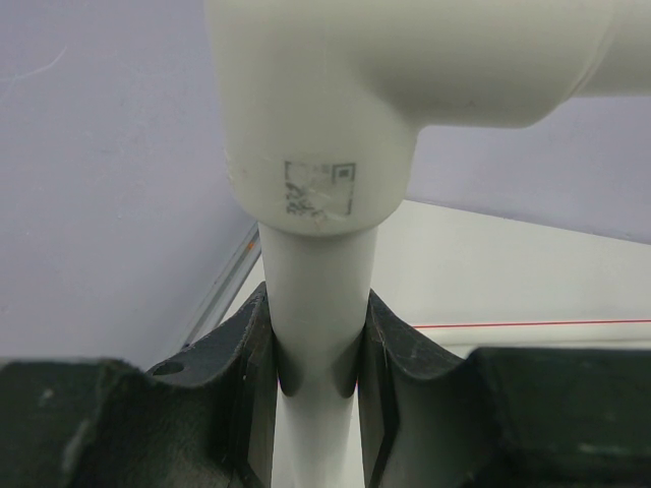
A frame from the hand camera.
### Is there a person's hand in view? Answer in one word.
No

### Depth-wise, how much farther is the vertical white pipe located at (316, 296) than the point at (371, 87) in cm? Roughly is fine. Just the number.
3

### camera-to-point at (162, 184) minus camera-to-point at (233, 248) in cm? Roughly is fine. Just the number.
-19

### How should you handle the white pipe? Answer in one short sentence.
Grip its straight section firmly between both fingers so that the smooth surface doesn't slip.

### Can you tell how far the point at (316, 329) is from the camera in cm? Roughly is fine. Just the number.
10

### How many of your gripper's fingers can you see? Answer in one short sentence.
I can see two gripper fingers.

